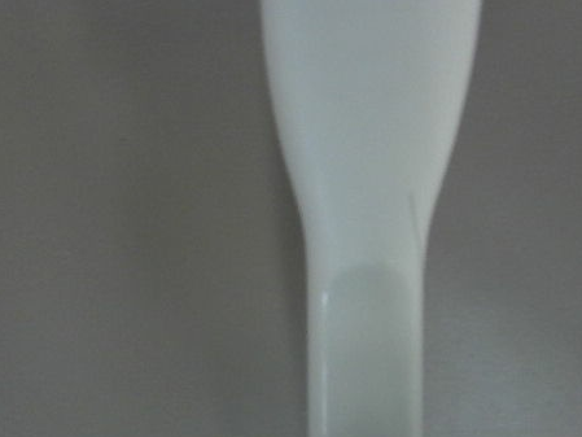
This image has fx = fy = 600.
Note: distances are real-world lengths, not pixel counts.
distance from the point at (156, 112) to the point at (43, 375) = 16.8cm
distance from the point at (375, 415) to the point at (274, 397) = 14.3cm
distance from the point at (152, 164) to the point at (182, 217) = 3.0cm
